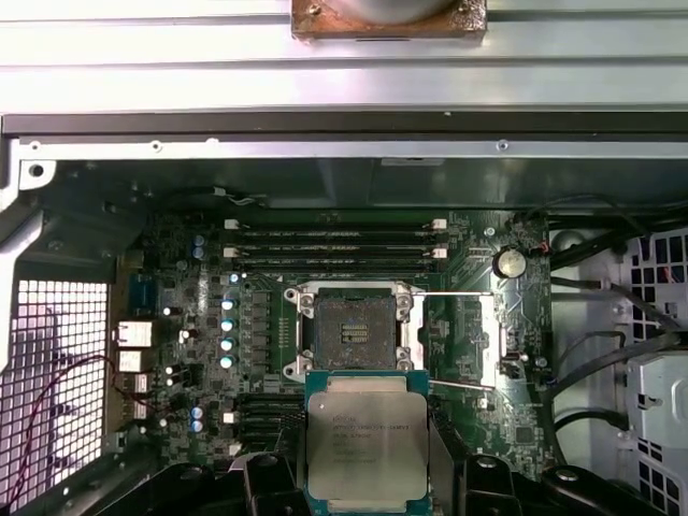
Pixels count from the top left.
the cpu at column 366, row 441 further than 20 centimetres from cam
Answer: No
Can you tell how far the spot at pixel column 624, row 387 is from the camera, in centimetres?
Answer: 31.7 centimetres
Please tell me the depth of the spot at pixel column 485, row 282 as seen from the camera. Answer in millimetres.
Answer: 311 millimetres
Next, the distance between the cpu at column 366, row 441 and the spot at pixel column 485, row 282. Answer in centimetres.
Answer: 19.2 centimetres
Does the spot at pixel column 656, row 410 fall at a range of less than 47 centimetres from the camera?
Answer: Yes
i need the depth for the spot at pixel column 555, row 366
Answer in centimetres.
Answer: 31.2 centimetres
